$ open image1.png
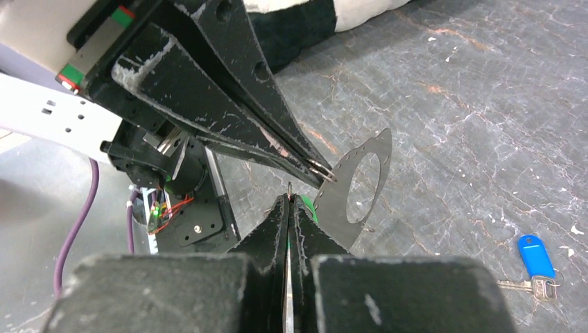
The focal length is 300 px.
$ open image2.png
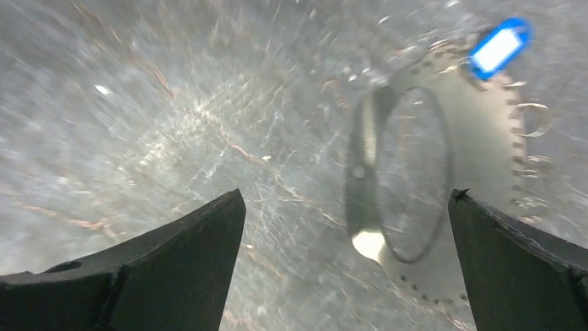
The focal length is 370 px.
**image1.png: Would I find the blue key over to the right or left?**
Right.

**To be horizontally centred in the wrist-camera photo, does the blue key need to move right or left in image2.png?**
Left.

